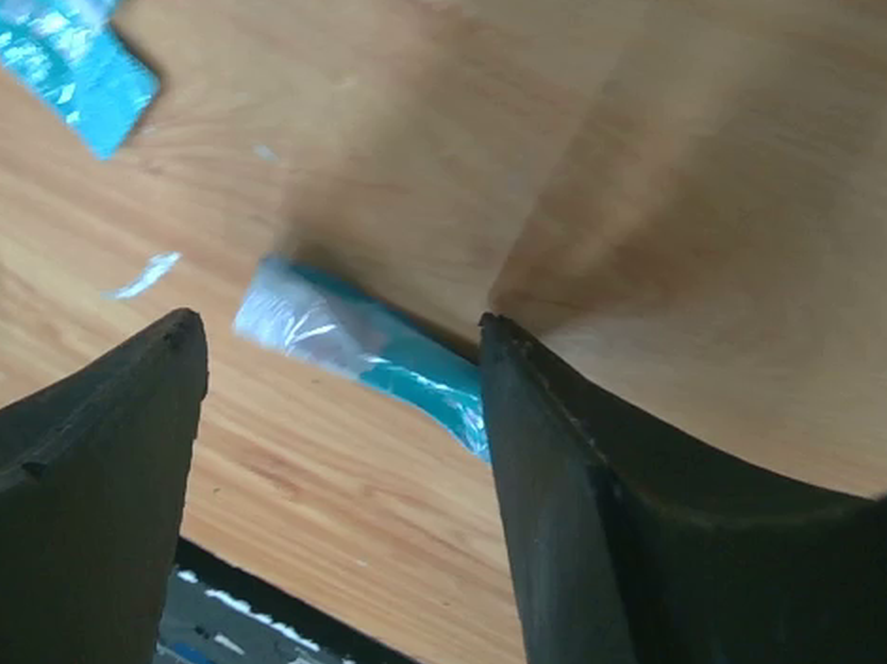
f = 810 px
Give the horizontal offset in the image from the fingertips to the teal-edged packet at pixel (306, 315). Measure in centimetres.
left by 0.8cm
